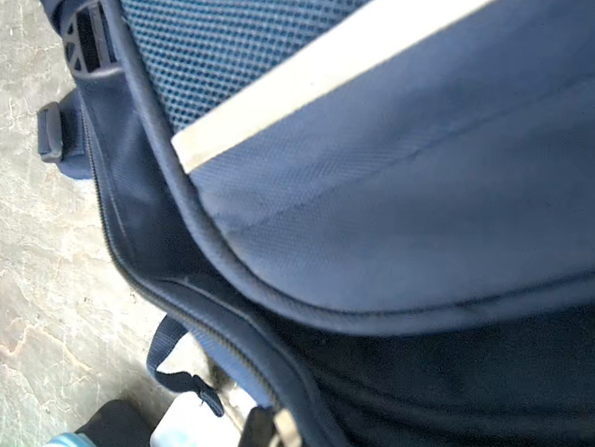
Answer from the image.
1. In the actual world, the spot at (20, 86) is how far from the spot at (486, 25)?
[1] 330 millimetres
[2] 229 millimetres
[1]
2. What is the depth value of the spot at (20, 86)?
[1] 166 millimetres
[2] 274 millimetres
[2]
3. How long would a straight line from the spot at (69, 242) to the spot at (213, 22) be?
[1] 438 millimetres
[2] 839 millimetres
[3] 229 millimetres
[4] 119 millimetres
[3]
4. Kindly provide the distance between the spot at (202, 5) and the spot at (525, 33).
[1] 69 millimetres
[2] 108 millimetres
[1]
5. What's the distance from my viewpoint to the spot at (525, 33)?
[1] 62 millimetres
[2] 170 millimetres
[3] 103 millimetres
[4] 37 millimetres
[1]
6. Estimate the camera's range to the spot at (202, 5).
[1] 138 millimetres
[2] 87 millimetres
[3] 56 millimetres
[2]
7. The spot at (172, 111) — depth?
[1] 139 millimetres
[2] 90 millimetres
[2]
